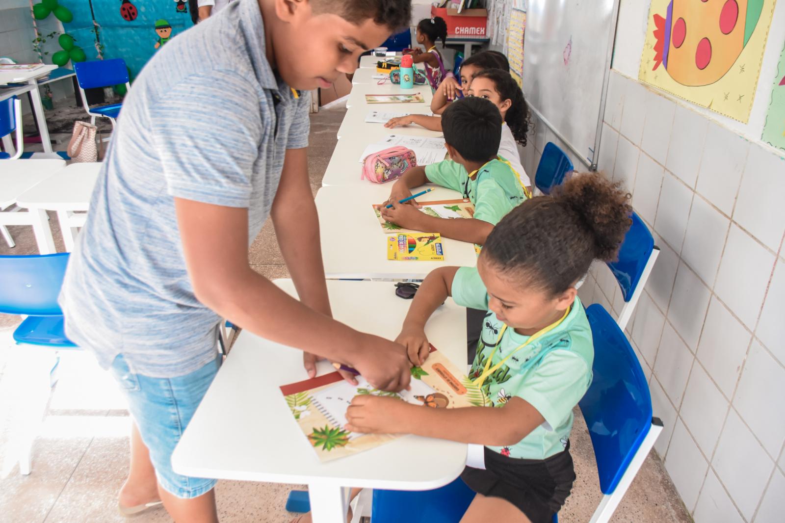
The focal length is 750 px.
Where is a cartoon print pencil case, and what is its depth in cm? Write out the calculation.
Pixel: (388, 164)
Opposite edges: (359, 176), (415, 155)
Size in the image = sqrt((415 - 359)^2 + (176 - 155)^2) = 60 px
Actual size ≈ 16.0 cm
Distance from the camera = focal length * actual size / size in the image = 750 * 16.0 / 60 = 200.0 cm
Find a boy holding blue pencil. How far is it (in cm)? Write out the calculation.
Pixel: (462, 175)
Opposite edges: (432, 231), (497, 109)
Size in the image = sqrt((497 - 432)^2 + (231 - 109)^2) = 138 px
Actual size ≈ 34.0 cm
Distance from the camera = focal length * actual size / size in the image = 750 * 34.0 / 138 = 184.8 cm
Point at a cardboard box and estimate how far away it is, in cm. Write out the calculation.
Pixel: (463, 21)
Opposite edges: (431, 13), (486, 27)
Size in the image = sqrt((486 - 431)^2 + (27 - 13)^2) = 57 px
Actual size ≈ 34.1 cm
Distance from the camera = focal length * actual size / size in the image = 750 * 34.1 / 57 = 448.7 cm
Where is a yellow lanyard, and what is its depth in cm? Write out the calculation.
Pixel: (499, 340)
Opposite edges: (473, 381), (569, 308)
Size in the image = sqrt((569 - 473)^2 + (381 - 308)^2) = 121 px
Actual size ≈ 20.7 cm
Distance from the camera = focal length * actual size / size in the image = 750 * 20.7 / 121 = 128.3 cm
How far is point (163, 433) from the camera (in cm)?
128.8
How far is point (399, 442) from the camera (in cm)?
114.3
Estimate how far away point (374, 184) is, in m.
1.996
